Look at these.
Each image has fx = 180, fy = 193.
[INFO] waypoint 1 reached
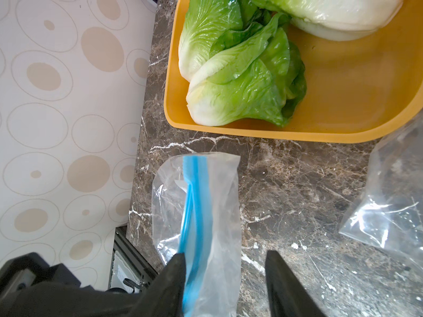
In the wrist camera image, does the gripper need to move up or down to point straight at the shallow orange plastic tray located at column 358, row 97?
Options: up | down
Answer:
up
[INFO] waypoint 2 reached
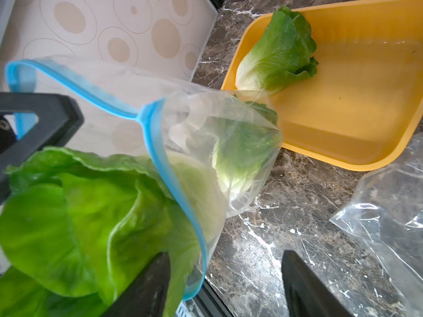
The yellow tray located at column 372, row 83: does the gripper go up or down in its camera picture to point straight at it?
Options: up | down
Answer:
up
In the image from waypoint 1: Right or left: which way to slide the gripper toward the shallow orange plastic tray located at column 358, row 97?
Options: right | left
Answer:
right
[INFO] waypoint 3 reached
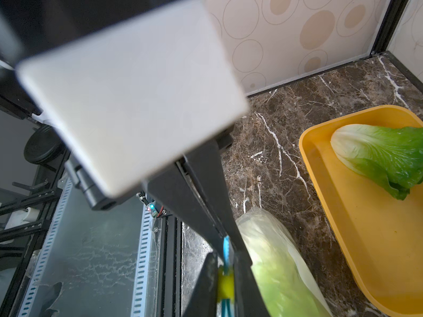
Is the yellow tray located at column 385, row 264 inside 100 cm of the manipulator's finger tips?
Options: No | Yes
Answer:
Yes
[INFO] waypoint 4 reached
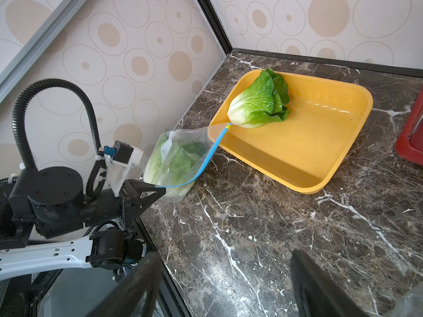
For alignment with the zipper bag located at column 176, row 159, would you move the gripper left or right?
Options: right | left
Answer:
left
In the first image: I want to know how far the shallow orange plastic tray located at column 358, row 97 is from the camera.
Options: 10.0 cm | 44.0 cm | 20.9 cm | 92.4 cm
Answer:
20.9 cm
